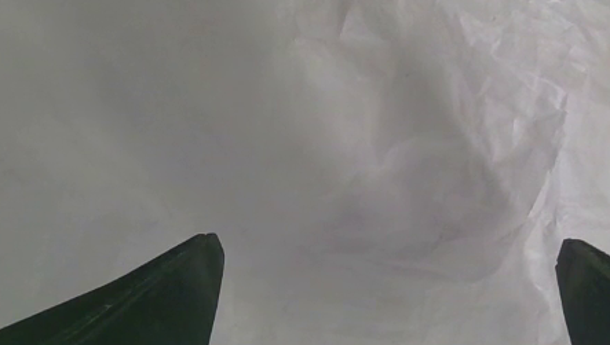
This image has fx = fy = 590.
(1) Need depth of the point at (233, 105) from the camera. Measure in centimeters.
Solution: Looks like 19.3 cm.
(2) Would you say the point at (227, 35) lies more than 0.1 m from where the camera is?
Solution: Yes.
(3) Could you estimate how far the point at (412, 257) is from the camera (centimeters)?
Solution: Depth: 19.1 cm.
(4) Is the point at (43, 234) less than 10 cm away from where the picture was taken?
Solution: No.
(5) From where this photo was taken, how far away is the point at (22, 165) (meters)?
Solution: Around 0.205 m.
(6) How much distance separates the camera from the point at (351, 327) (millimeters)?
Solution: About 204 mm from the camera.
